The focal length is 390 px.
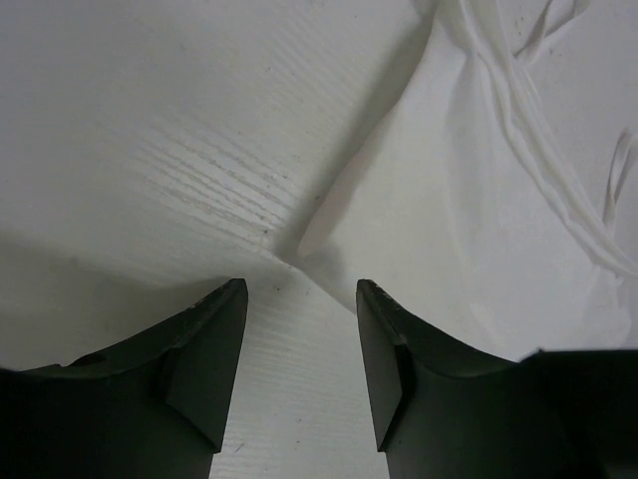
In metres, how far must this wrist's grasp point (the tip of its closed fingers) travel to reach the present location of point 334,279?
0.03

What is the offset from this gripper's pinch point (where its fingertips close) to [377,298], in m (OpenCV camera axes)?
(0.025, 0.000, -0.031)

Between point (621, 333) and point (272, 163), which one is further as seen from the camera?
point (621, 333)

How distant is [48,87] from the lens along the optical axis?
0.11 meters

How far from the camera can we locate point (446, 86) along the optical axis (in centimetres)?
20.6

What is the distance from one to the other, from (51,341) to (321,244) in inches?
4.15

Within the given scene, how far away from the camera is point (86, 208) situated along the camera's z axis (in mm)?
122

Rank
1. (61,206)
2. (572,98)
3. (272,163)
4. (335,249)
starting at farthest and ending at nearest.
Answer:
(572,98), (335,249), (272,163), (61,206)

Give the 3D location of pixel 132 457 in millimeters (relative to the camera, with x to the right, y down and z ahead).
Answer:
(-30, 36, 65)

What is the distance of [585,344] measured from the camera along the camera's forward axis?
344 millimetres

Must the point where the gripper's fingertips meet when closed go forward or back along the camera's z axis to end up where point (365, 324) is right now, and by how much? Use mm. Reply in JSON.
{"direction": "back", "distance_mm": 23}

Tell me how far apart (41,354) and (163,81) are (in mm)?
96

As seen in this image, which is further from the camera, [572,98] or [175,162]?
[572,98]

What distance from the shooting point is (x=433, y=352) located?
0.08 m

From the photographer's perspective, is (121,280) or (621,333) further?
(621,333)

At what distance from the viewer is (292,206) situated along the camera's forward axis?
163mm

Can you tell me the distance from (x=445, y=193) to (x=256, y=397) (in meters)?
0.14

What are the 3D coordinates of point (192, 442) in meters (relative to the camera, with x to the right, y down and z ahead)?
(-0.028, 0.046, 0.090)

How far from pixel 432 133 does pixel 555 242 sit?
161 millimetres

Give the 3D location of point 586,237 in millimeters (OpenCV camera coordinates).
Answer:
(229, -7, 321)

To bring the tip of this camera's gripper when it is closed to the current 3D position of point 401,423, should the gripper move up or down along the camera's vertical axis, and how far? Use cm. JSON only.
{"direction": "down", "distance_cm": 2.0}

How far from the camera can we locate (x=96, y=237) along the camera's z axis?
12.4cm

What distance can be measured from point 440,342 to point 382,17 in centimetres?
15.8

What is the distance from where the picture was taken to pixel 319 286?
17.5 centimetres

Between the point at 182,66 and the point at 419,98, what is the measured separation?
0.388 feet

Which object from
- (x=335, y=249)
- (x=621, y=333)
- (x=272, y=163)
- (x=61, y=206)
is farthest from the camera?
(x=621, y=333)

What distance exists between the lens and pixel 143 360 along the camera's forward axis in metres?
0.07
